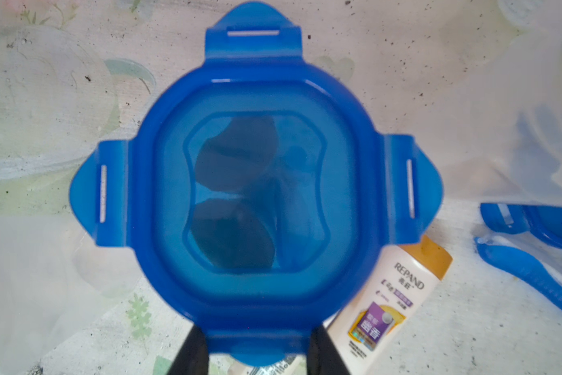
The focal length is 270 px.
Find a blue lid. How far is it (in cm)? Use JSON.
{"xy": [258, 193], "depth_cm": 9.0}
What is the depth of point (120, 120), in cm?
25.2
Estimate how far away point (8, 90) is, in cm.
26.4
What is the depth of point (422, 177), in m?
0.090
